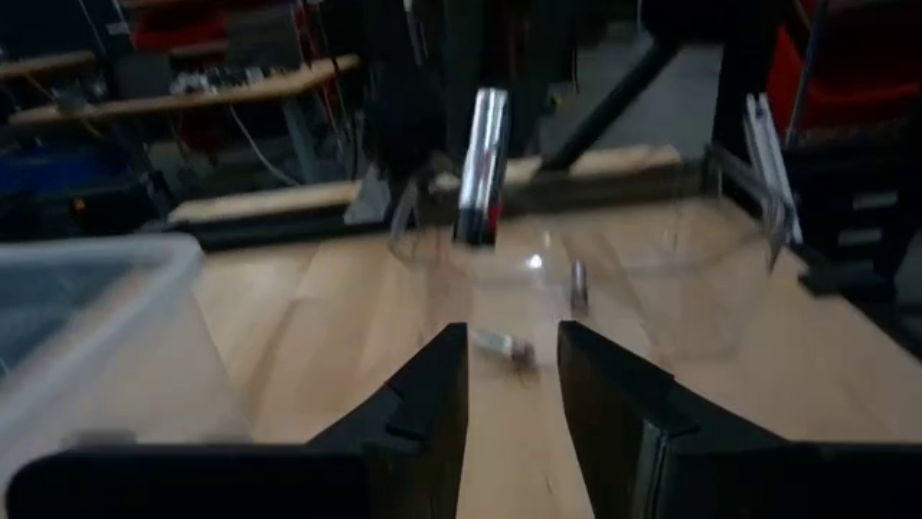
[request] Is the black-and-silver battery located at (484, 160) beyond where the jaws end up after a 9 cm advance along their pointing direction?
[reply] No.
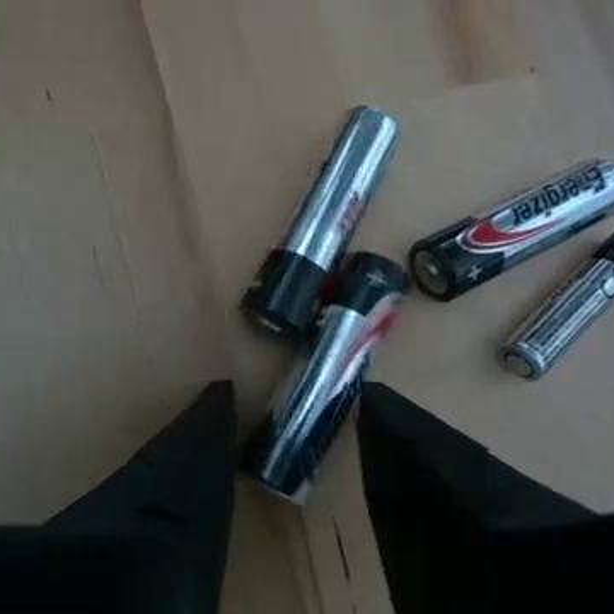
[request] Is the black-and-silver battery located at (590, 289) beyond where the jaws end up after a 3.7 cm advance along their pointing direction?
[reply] No.
